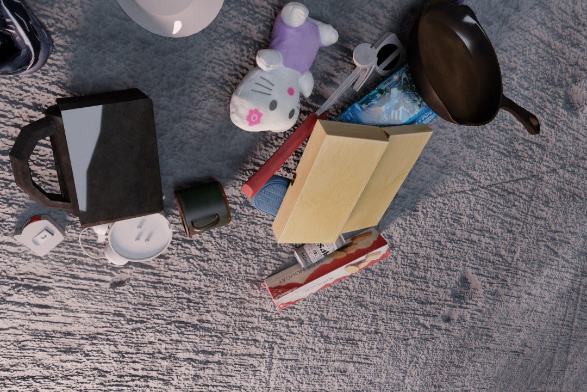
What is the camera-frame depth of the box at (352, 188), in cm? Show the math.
Edges: (277, 241), (431, 130)
Actual size parallel to the image plane ~ 34.9 cm
Apparent size = sqrt((431 - 277)**2 + (241 - 130)**2) = 190 px
Focal length ~ 500 px
Distance from the camera = focal length * actual size / apparent size = 500 * 34.9 / 190 = 91.8 cm
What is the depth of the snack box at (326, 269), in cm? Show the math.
Edges: (270, 295), (385, 239)
Actual size parallel to the image plane ~ 27.6 cm
Apparent size = sqrt((385 - 270)**2 + (295 - 239)**2) = 128 px
Distance from the camera = focal length * actual size / apparent size = 500 * 27.6 / 128 = 107.8 cm
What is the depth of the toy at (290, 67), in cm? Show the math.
Edges: (306, 8), (238, 128)
Actual size parallel to the image plane ~ 22.1 cm
Apparent size = sqrt((306 - 238)**2 + (128 - 8)**2) = 138 px
Distance from the camera = focal length * actual size / apparent size = 500 * 22.1 / 138 = 80.1 cm
